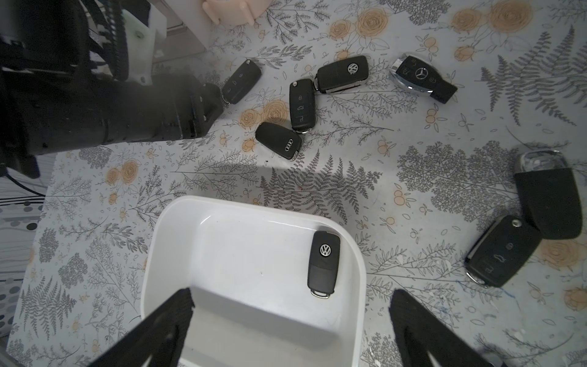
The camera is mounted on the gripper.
### Would the storage box at pixel [241, 254] remain out ahead of the end effector after it moves 30 centimetres forward?
No

### The storage box at pixel [241, 254] sideways from the fingers: how far?
Left by 6.8 centimetres

